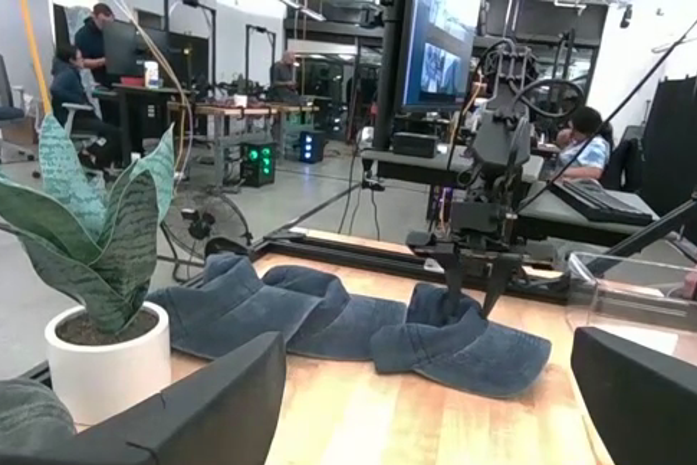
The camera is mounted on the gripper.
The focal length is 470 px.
1. Which of the hat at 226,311 or the blue denim cap at 474,354 would come nearer the other if slid leftward in the camera's view?
the blue denim cap
2. Going to the hat after the blue denim cap at 474,354, would the gripper head right or left?
left
